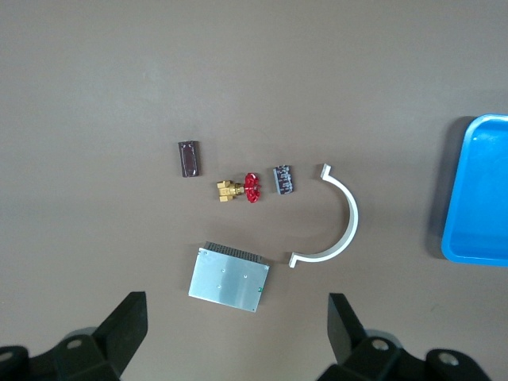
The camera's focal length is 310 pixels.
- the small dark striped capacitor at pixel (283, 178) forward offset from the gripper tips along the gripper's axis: 37 cm
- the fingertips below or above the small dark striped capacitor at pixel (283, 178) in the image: below
